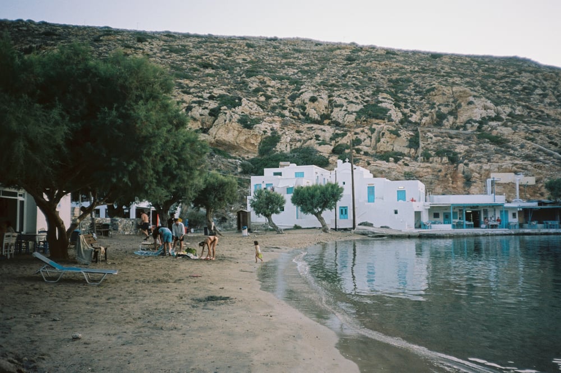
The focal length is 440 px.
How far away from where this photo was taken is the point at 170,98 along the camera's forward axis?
48.8ft

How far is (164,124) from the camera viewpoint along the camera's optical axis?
13.5 m

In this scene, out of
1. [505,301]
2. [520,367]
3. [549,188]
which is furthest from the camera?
[549,188]

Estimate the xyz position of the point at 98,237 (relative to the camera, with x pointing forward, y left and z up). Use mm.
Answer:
(28422, 11826, -3335)

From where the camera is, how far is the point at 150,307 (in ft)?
26.9

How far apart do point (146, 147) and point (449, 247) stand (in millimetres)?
24652

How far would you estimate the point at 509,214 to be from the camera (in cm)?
5434

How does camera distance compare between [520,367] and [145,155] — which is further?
[145,155]

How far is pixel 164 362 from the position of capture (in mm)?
5219

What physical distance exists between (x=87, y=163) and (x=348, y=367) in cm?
994

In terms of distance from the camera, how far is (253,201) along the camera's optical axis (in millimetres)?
42031

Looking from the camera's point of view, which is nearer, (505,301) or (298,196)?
(505,301)

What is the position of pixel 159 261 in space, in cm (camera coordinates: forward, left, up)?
(1559, 433, -269)

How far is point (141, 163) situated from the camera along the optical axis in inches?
503

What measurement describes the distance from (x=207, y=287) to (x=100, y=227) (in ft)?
71.5

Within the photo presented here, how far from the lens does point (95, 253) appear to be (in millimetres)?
14078

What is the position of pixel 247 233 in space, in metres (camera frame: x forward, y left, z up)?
(35.59, 2.72, -3.81)

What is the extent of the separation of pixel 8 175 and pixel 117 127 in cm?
296

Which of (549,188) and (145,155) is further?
(549,188)

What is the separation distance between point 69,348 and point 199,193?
28673 millimetres

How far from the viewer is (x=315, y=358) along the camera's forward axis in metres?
6.02

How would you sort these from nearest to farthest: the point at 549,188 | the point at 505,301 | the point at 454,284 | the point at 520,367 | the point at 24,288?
the point at 520,367, the point at 24,288, the point at 505,301, the point at 454,284, the point at 549,188

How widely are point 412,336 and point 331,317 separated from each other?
5.70 ft
